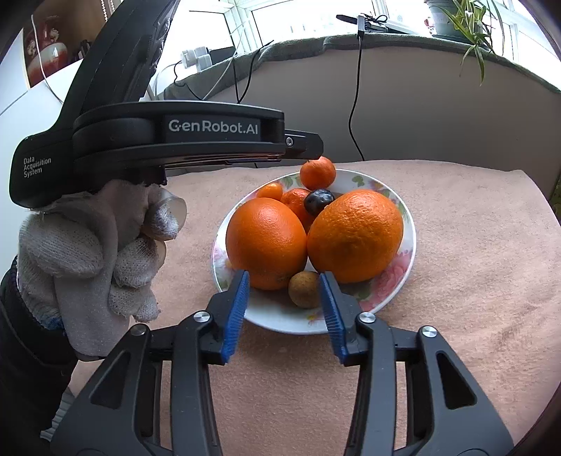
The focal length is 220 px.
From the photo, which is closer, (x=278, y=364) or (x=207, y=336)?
(x=207, y=336)

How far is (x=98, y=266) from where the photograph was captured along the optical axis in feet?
0.21

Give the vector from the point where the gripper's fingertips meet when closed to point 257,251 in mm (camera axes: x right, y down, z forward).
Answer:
(-17, -16, 13)

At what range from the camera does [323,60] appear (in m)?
0.31

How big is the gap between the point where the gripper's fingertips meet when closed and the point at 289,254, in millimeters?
21

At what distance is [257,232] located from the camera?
145mm

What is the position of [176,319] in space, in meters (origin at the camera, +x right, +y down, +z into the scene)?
(-0.104, 0.097, 0.179)

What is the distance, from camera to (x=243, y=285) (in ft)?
0.35

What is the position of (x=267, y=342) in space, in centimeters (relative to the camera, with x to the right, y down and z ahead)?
(-1.1, 9.2, 14.7)

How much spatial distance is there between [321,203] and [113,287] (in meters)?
0.16

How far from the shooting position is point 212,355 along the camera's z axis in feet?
0.20

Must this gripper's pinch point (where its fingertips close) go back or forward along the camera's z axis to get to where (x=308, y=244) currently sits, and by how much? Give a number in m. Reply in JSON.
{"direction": "forward", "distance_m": 0.020}

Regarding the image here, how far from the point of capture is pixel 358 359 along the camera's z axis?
0.06 meters

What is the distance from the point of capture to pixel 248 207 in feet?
0.54

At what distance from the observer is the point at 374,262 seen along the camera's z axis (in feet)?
0.40

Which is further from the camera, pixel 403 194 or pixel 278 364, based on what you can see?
pixel 403 194

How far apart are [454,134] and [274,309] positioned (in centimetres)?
46.5

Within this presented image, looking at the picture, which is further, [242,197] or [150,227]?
[242,197]

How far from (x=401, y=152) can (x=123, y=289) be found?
1.574 feet

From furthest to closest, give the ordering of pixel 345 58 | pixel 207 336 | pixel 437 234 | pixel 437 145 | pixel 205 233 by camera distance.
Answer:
1. pixel 437 145
2. pixel 345 58
3. pixel 205 233
4. pixel 437 234
5. pixel 207 336

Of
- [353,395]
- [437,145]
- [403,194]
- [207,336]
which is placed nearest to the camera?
[207,336]

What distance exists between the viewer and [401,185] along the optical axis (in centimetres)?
23.3

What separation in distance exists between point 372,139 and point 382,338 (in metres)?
0.41

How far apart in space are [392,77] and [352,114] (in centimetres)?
11.3

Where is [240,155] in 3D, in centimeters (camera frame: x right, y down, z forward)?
(-1.6, -2.5, 8.0)

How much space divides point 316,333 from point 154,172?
125mm

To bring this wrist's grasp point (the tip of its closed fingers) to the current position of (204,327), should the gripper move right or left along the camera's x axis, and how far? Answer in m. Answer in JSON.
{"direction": "left", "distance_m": 0.030}
